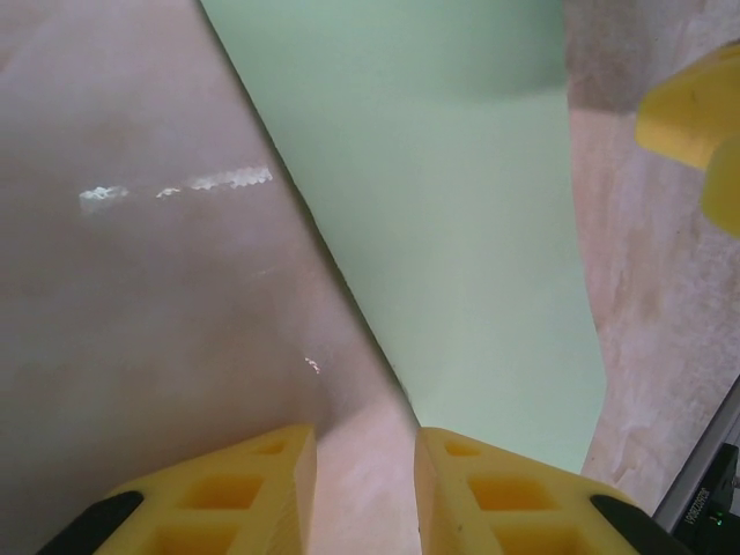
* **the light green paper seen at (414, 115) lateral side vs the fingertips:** right
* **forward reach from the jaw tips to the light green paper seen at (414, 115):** 4.0 centimeters
